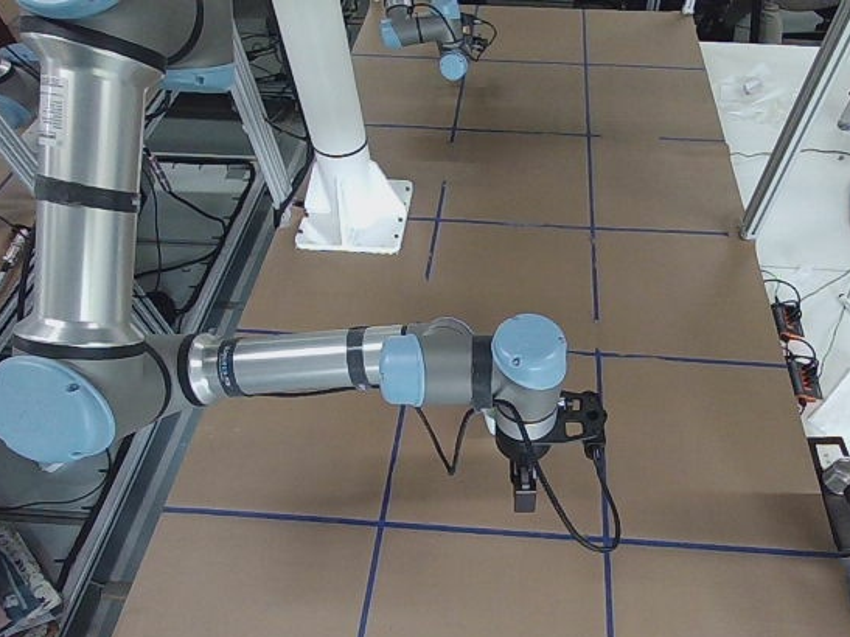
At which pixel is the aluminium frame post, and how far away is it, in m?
(844, 28), 1.021 m
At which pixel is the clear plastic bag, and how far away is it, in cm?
(751, 97), 194.8 cm
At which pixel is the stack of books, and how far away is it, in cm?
(27, 605), 151.9 cm
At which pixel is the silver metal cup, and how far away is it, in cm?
(838, 474), 108.4 cm
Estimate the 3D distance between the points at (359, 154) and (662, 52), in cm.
126.2
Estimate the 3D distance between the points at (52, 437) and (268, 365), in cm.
22.6
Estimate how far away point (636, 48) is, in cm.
198.6
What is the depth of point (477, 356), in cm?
58.5
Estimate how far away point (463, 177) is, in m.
1.57
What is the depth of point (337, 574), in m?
0.97
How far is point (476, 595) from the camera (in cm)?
95.2
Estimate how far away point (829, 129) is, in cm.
188.8
